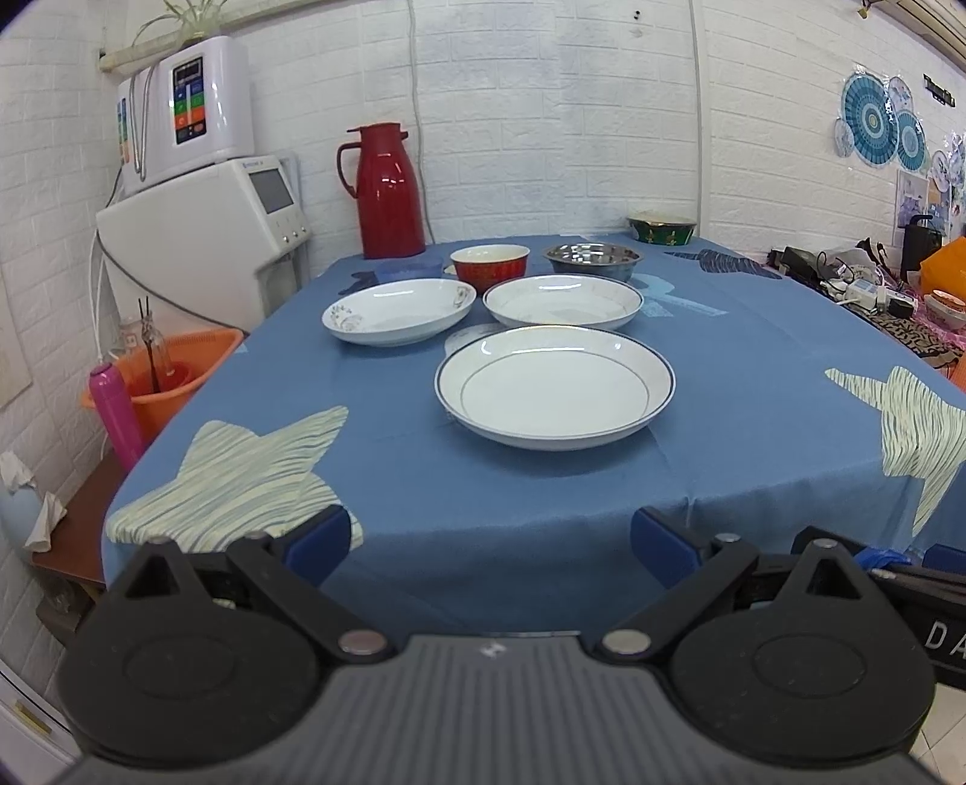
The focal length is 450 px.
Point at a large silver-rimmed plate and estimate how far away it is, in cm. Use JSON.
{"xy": [555, 388], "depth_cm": 34.9}
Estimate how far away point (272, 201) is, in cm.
75.5
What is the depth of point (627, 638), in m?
0.061
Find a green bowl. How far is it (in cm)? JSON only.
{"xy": [658, 230], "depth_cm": 85.1}
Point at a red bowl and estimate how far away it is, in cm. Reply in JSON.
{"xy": [481, 265], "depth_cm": 54.3}
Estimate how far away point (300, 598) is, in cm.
6.9
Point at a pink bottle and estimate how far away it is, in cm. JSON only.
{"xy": [119, 407], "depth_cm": 50.1}
